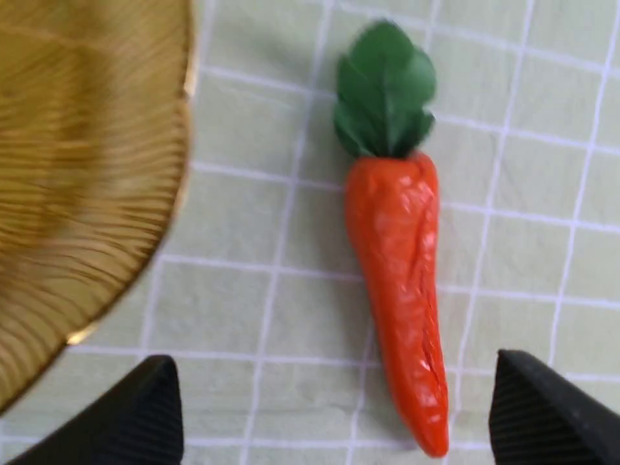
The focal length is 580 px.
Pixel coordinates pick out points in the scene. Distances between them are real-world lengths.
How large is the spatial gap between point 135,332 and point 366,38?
15.3cm

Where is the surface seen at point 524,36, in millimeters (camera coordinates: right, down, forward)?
(103, -94, 283)

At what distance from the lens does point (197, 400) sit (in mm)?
247

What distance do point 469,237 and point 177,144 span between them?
142mm

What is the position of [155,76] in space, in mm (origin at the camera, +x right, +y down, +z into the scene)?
(-59, -60, 229)

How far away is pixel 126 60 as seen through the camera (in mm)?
231

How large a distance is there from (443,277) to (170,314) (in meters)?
0.13

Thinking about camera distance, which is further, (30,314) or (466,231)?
(466,231)

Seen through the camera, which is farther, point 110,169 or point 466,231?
point 466,231

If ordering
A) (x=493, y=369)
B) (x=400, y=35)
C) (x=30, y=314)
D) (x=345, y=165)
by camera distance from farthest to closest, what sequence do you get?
(x=493, y=369) > (x=345, y=165) > (x=400, y=35) > (x=30, y=314)

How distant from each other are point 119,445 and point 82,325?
0.14 metres

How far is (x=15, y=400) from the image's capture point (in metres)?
0.21

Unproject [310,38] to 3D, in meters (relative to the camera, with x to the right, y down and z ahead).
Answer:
(0.000, -0.084, 0.256)

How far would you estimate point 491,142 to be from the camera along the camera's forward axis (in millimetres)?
280

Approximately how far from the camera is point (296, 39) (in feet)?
0.83

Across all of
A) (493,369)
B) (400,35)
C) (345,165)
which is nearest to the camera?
(400,35)

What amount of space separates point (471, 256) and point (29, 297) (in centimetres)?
19.2

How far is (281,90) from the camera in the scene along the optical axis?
0.25 m

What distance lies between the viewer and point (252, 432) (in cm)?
25.4

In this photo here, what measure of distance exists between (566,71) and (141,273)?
222 millimetres

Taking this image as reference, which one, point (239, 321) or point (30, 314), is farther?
point (239, 321)

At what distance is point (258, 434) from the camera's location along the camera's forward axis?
255 millimetres

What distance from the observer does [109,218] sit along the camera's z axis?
228mm
